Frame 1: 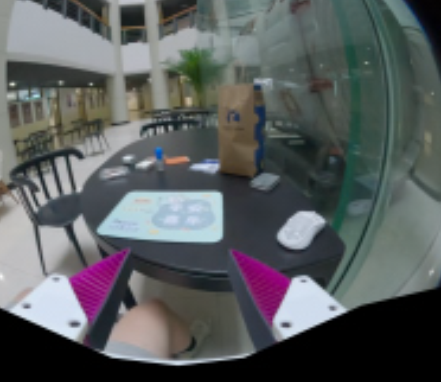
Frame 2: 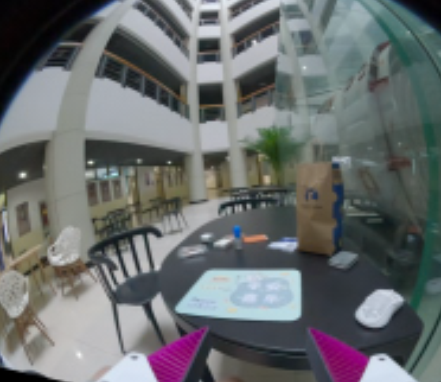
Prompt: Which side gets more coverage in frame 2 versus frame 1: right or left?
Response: Left

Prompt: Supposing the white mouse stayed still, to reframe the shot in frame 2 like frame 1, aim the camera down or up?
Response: Down

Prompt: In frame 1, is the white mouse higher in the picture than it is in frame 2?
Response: Yes

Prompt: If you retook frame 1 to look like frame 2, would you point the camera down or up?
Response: Up

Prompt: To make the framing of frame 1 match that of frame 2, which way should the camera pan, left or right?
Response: Left

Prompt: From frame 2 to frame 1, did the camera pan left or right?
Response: Right

